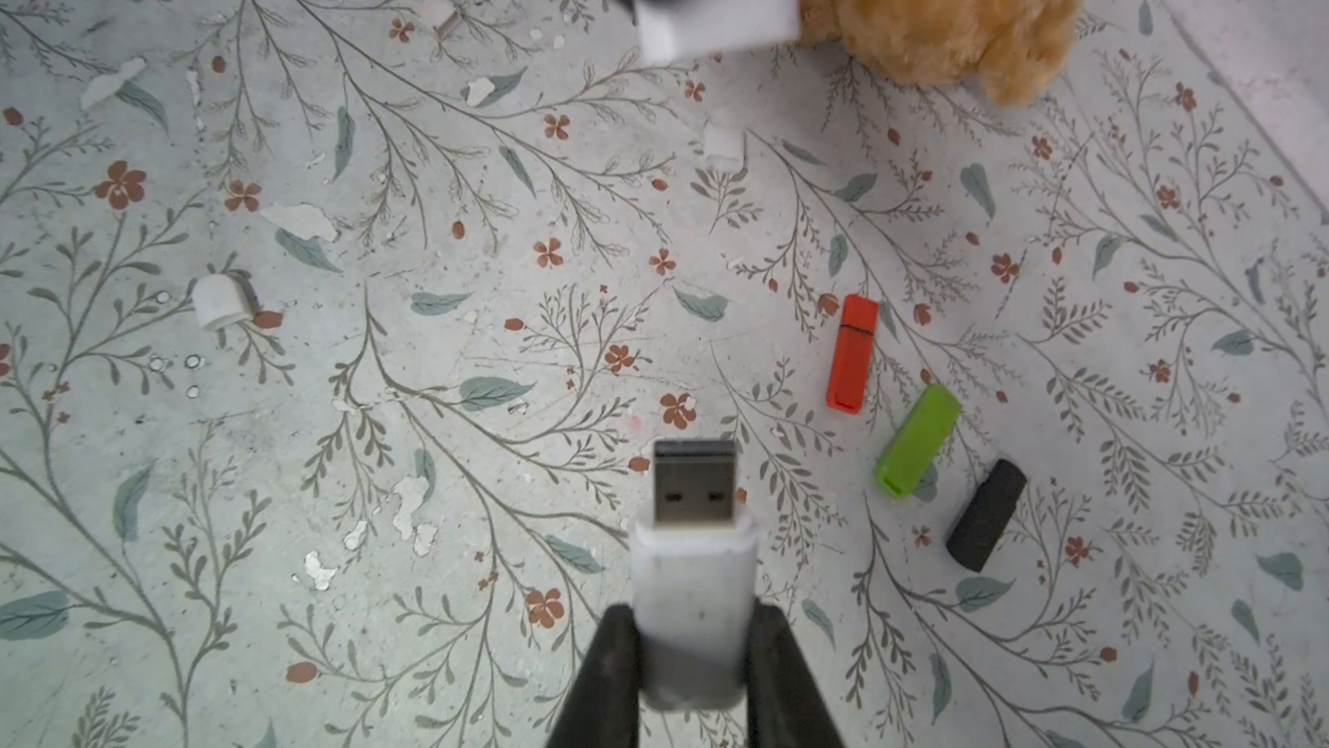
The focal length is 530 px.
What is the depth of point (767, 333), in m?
0.27
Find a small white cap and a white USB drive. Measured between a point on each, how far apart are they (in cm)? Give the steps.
Small white cap: at (219, 300), depth ≈ 21.8 cm
White USB drive: at (696, 529), depth ≈ 8.2 cm
Offset in the image plane ≈ 19.9 cm
Depth offset = 21.8 - 8.2 = 13.6 cm
Straight-line distance = √(offset in the image plane² + depth offset²) = √(19.9² + 13.6²) = 24.1 cm
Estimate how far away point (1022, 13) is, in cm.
24.1
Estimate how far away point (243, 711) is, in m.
0.20
